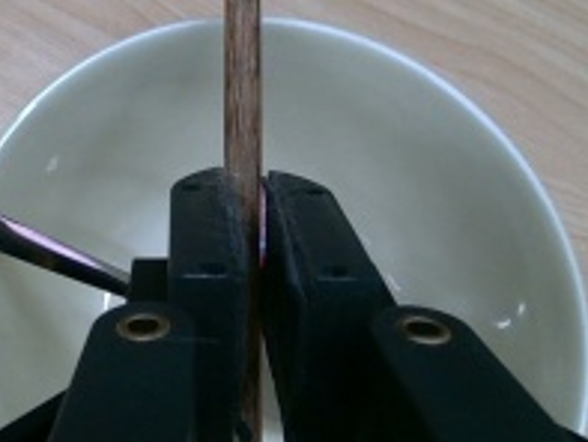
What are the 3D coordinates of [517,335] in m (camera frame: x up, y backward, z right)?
(-0.024, -0.147, 0.046)

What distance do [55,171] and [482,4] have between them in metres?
0.185

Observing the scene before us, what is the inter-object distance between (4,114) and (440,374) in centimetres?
17.4

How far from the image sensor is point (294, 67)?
6.00 inches

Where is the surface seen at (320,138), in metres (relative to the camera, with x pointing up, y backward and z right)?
(0.021, -0.167, 0.006)

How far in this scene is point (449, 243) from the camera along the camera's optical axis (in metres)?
0.164

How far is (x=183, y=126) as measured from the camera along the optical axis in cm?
15.8

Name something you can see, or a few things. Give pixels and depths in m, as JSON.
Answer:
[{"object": "bowl", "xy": [458, 192], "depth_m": 0.156}]

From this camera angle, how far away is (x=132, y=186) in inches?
6.32

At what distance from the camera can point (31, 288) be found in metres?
0.135

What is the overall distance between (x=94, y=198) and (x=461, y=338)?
102 mm

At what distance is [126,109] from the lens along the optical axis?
143mm

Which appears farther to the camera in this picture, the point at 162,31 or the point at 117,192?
the point at 117,192

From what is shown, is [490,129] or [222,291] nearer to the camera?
[222,291]

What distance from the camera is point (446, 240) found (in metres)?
0.165

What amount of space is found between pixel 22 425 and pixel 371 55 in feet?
0.360

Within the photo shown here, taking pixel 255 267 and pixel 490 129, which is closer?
pixel 255 267

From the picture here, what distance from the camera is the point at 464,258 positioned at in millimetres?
161
